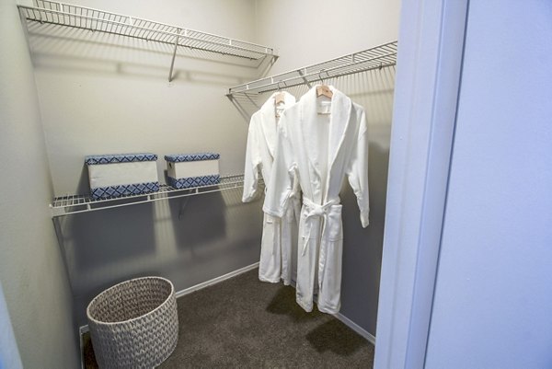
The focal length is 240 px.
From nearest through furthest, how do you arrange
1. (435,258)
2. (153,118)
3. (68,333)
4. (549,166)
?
1. (549,166)
2. (435,258)
3. (68,333)
4. (153,118)

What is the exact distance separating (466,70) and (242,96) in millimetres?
1746

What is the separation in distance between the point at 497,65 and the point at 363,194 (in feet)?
2.61

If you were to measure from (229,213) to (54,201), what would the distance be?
1.09m

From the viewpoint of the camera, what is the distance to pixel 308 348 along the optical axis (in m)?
1.38

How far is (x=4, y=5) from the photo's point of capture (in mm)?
800

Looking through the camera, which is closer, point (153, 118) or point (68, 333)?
point (68, 333)

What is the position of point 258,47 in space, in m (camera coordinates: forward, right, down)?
(1.82, -0.14, -1.04)

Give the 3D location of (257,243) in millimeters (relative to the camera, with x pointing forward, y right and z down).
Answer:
(2227, -175, 545)

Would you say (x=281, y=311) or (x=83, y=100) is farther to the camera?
(x=281, y=311)

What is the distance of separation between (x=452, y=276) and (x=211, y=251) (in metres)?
1.78

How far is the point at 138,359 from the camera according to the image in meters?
1.23

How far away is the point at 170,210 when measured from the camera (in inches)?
68.4

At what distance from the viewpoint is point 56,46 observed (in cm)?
128

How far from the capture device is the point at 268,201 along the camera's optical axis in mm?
1329

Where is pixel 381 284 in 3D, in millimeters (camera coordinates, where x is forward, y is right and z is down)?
(550, 241, 229)

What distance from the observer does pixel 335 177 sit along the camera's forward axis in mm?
1180

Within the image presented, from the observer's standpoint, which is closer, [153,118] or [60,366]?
[60,366]

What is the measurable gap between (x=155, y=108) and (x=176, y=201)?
656mm

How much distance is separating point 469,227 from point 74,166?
1.78 m

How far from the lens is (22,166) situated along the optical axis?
75cm

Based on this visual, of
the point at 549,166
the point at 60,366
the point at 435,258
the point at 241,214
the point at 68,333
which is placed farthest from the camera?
the point at 241,214

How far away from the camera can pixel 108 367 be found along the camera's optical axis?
1233 millimetres
